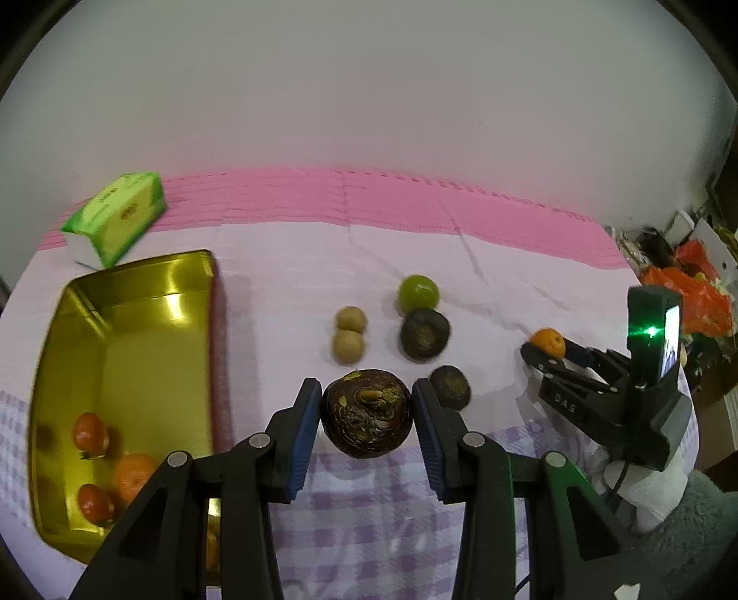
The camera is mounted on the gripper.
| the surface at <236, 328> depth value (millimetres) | 215 |
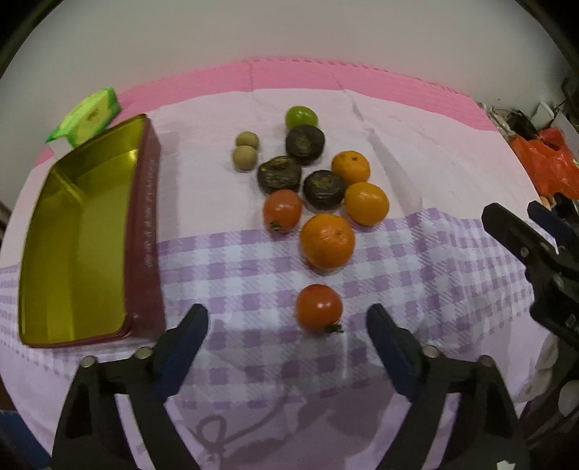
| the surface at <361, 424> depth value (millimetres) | 119 |
